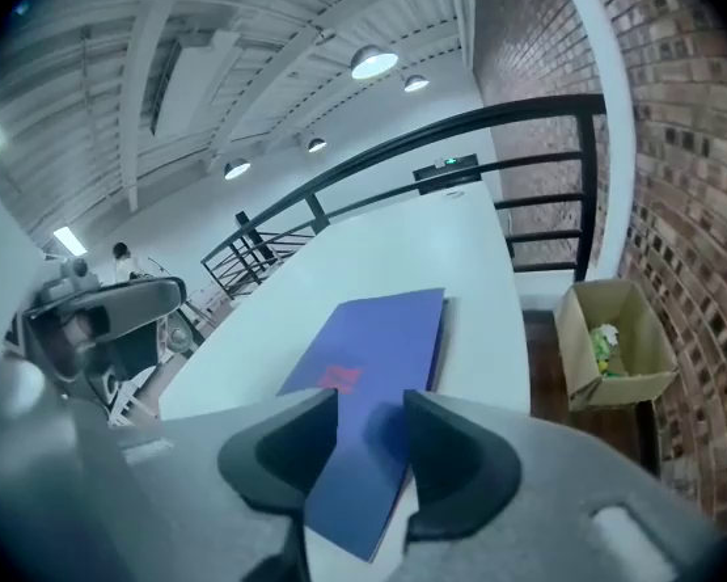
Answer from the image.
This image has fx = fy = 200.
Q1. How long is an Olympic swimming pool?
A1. An Olympic swimming pool is 50 metres long.

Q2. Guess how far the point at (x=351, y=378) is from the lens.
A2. 0.167 m

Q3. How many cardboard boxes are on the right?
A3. There is one cardboard box.

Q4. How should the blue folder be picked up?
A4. Grip it gently by an edge

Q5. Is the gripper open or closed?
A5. Open

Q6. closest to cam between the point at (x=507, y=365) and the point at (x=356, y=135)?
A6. the point at (x=507, y=365)

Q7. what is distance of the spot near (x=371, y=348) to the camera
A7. 0.186 m

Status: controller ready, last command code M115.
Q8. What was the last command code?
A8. The last command code was M115.

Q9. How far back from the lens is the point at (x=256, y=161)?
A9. 4.479 m

